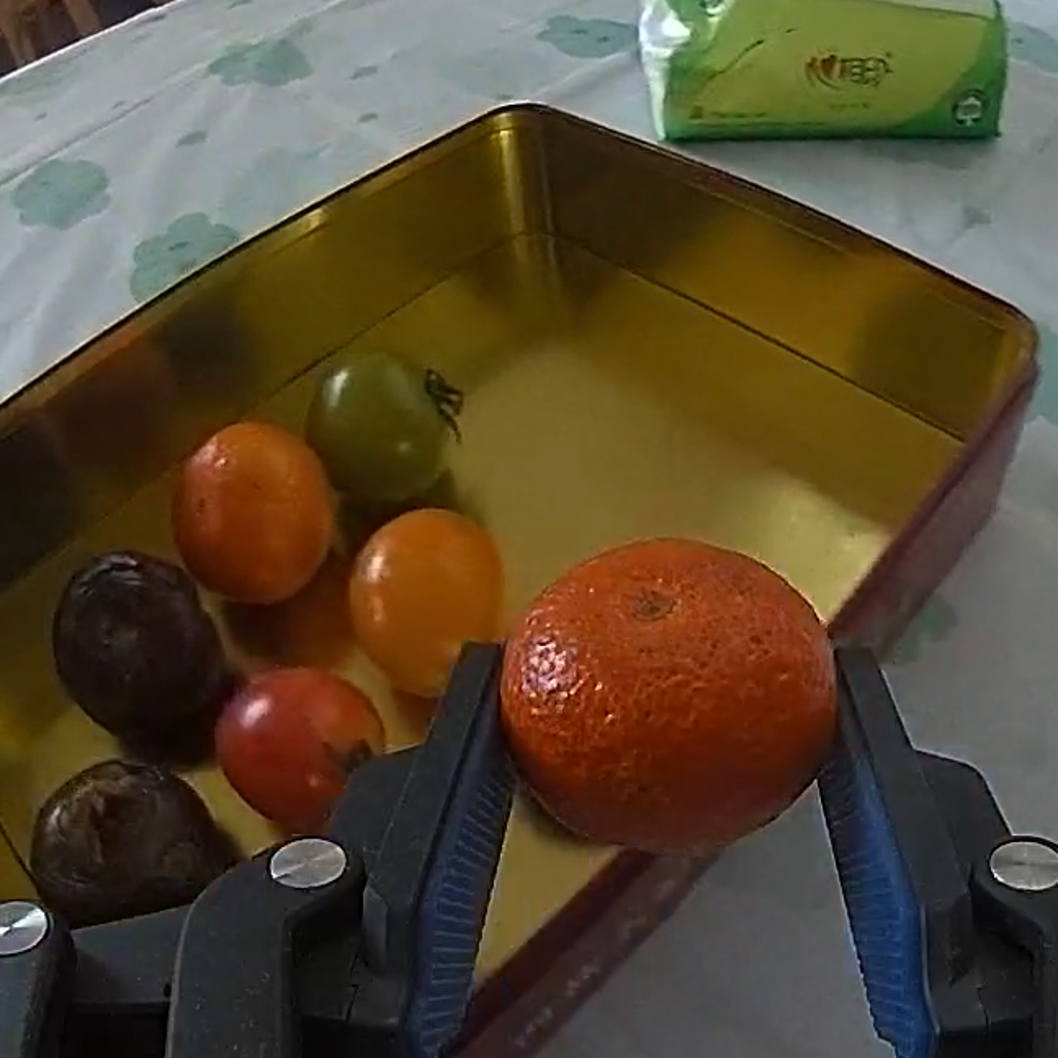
[request] Suppose a haze effect is added that grows stronger toward the top of the picture; which of the green tomato at [380, 421] or the dark wrinkled fruit at [134, 643] looks hazier?
[reply] The green tomato.
[request] If the green tomato at [380, 421] and the dark wrinkled fruit at [134, 643] swapped places, would the green tomato at [380, 421] end up farther right in the picture?
[reply] No.
[request] If this photo were rotated 180 degrees, would the dark wrinkled fruit at [134, 643] end up to the left or right of the green tomato at [380, 421]?
[reply] Right.
[request] Looking from the bottom of the picture upward, is the orange at [671, 687] seen later than the green tomato at [380, 421]?
[reply] No.
